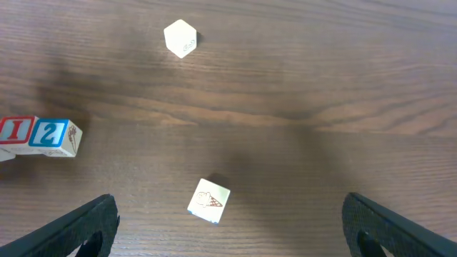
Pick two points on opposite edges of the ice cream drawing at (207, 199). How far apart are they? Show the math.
Real size ~ 1.8 cm
Edges: (196, 199), (216, 199)
Size in pixels = 216 - 196 = 20 px
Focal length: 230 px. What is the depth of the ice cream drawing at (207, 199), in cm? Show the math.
Depth = focal length * real size / size in pixels = 230 * 1.8 / 20 = 20.7 cm
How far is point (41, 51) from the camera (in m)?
0.293
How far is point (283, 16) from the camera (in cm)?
36.6
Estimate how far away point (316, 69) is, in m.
0.326
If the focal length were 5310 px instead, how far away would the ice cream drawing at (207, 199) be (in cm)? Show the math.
Depth = focal length * real size / size in pixels = 5310 * 1.8 / 20 = 477.9 cm
